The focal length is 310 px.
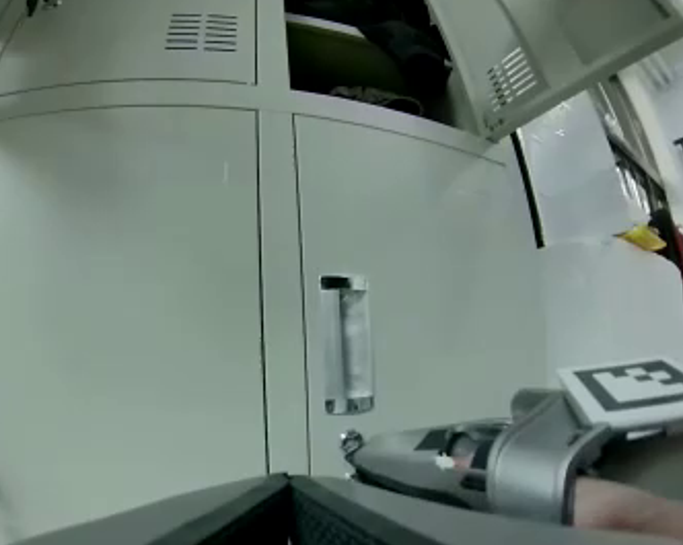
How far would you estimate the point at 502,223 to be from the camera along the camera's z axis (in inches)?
13.35

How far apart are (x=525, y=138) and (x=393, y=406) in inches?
18.71

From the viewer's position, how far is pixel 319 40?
0.404 metres

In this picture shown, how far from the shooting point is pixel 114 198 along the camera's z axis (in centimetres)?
18.9

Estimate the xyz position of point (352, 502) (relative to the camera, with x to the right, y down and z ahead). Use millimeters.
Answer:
(6, 67, 77)

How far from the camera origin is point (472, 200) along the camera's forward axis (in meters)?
0.325

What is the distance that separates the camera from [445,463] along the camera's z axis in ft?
0.422

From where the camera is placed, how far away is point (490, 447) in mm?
123

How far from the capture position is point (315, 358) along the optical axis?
22.1cm

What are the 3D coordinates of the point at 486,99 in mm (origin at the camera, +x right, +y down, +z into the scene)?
(188, -222, 375)

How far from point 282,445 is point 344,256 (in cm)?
15.2

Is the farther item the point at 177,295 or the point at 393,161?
the point at 393,161

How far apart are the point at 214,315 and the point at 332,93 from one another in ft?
1.044

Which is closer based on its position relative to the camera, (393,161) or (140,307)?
(140,307)

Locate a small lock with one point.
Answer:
(352,445)

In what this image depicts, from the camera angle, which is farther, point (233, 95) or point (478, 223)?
point (478, 223)

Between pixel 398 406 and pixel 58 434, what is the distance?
0.256 meters

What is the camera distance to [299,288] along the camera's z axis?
228 mm
